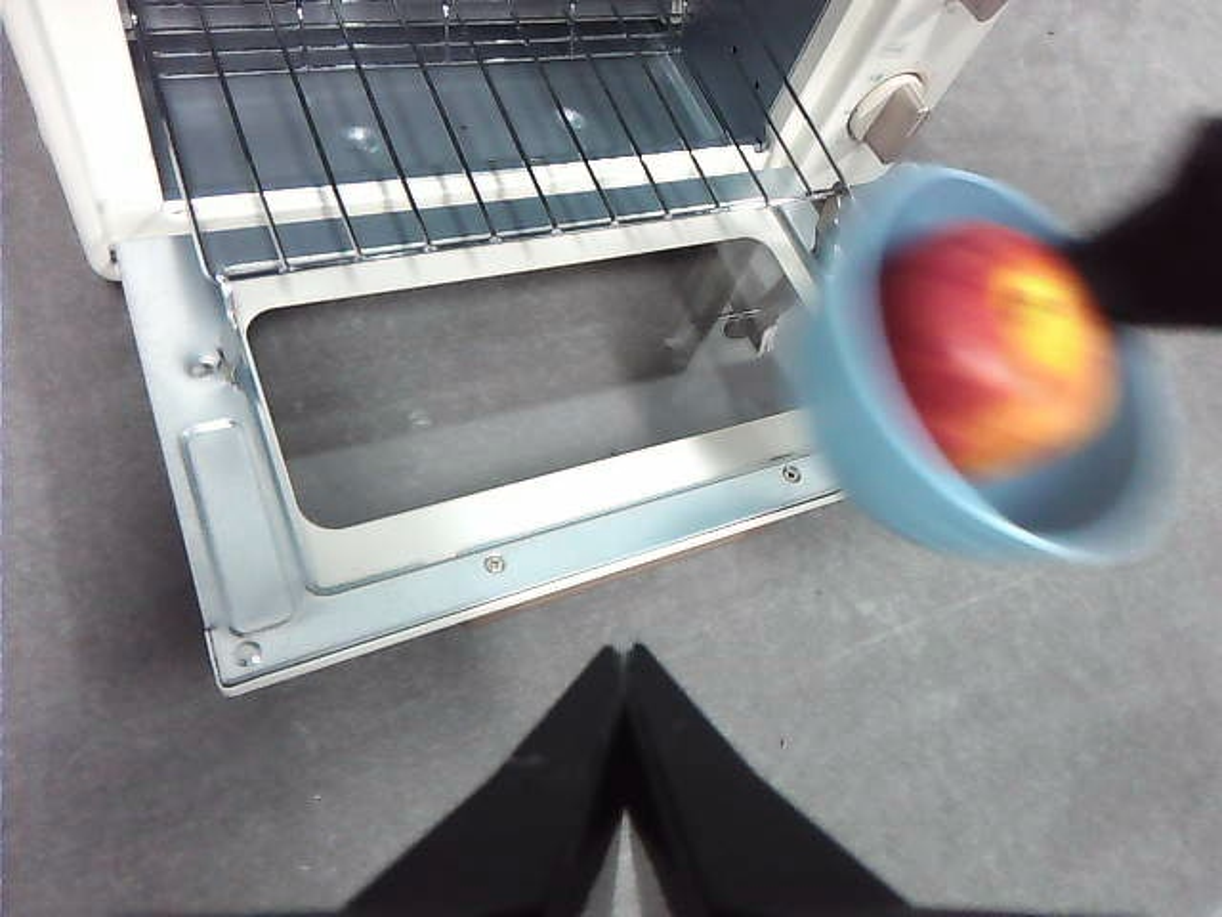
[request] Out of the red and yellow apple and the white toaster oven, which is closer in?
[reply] The red and yellow apple
